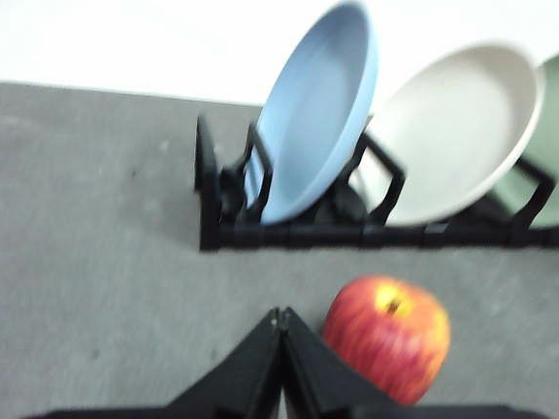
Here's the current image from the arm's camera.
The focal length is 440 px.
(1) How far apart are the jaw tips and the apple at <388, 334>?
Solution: Roughly 127 mm
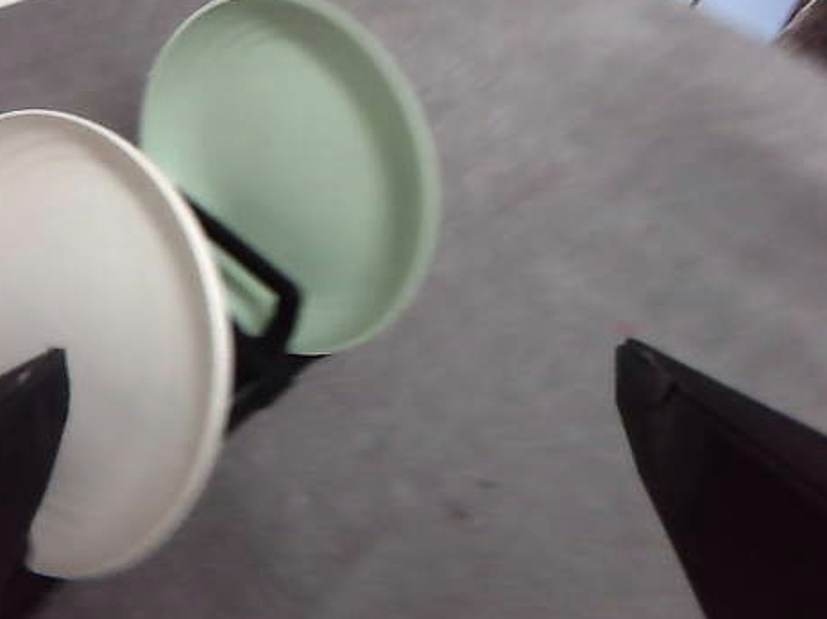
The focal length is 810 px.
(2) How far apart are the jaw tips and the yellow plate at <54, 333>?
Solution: Roughly 295 mm
